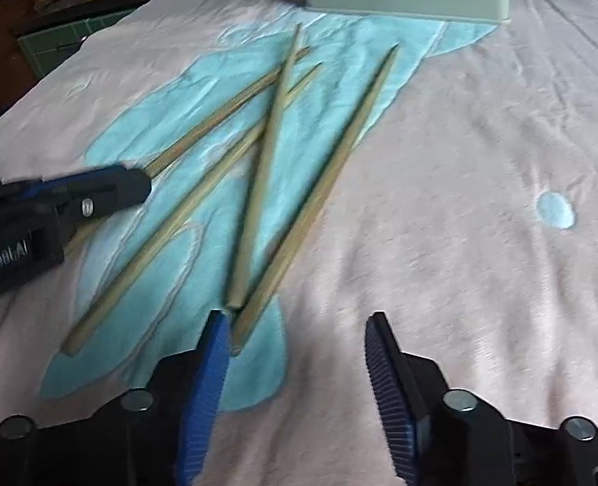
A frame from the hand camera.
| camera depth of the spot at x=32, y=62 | 39.8 inches |
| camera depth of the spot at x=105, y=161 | 10.1 inches |
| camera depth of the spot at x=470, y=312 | 5.8 inches |
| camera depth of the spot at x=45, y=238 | 4.2 inches |
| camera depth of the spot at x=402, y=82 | 9.8 inches |
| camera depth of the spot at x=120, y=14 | 30.2 inches |
